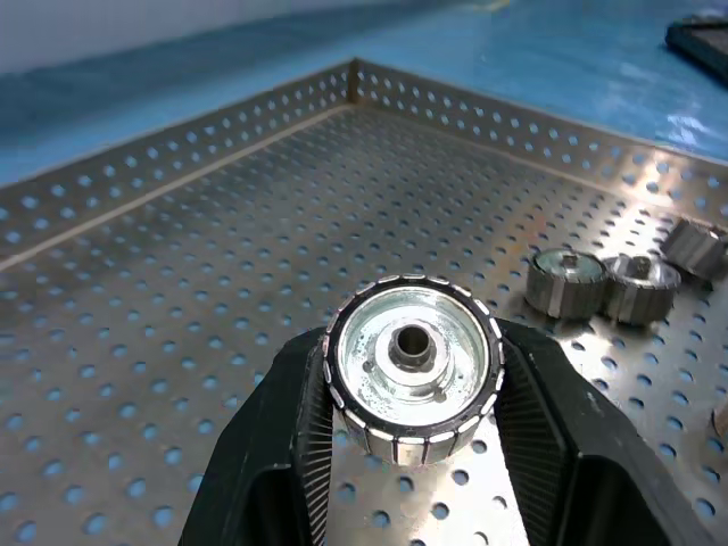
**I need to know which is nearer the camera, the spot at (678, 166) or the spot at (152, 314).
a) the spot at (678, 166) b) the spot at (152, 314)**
b

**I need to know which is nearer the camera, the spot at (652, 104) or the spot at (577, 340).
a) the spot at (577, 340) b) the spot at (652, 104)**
a

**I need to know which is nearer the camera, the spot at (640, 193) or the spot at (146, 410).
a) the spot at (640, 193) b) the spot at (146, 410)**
b

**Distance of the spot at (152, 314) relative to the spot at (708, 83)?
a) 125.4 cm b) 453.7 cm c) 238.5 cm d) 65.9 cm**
d

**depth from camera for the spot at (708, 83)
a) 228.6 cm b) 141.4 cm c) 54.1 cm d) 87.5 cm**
c

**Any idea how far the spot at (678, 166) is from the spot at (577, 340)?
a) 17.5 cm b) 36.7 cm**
a

